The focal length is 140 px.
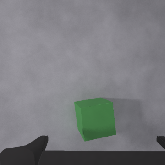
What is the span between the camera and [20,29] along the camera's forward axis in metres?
0.20

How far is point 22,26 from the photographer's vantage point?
0.652 ft

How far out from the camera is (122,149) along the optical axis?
24.5cm

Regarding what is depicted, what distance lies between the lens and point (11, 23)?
195 mm

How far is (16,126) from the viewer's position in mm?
203

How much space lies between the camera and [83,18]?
219mm

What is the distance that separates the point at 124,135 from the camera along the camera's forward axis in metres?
0.24

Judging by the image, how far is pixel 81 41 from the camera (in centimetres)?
22.0

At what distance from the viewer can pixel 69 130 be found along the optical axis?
0.22 m
